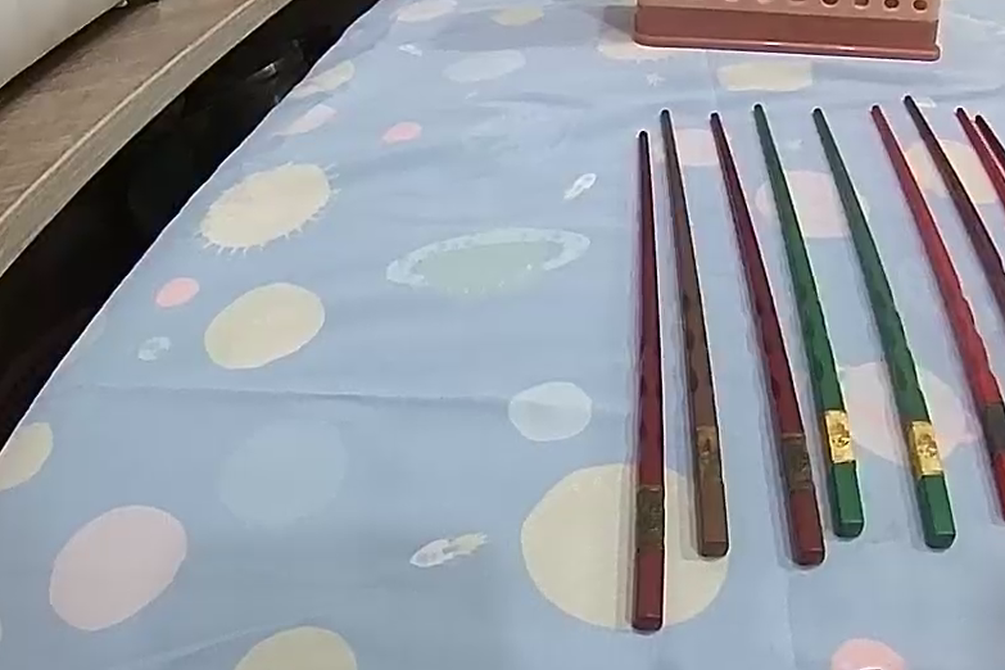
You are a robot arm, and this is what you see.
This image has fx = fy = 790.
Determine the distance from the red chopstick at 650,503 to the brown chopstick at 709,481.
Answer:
0.017 m
